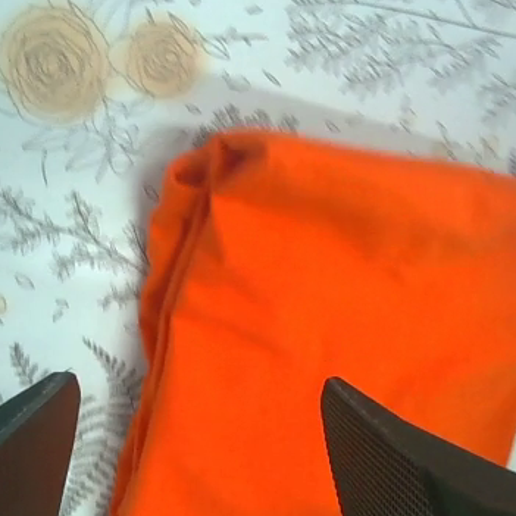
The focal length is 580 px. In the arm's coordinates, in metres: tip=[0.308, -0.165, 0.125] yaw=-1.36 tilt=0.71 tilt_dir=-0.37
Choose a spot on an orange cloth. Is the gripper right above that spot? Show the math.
Orange cloth: at (422, 281)
Spot straight below the gripper: (91, 294)
Offset right in the image: about 0.146 m
Offset up in the image: about -0.001 m
Image right, in the arm's axes = (cos(yaw), sin(yaw)) = (cos(-1.36), sin(-1.36)) = (0.209, -0.978)
Image up, in the arm's axes = (-sin(yaw), cos(yaw)) = (0.978, 0.209)
Move = offset right * image right + offset up * image up = 0.146 * (0.209, -0.978) + (-0.001) * (0.978, 0.209) = (0.030, -0.143) m
New position = tip + move = (0.308, -0.165) + (0.030, -0.143) = (0.338, -0.308) m
Length of the move = sqrt(0.030^2 + (-0.143)^2) = 0.146 m
Lined up (within 0.02 m)? 0.146 >= 0.02, so no
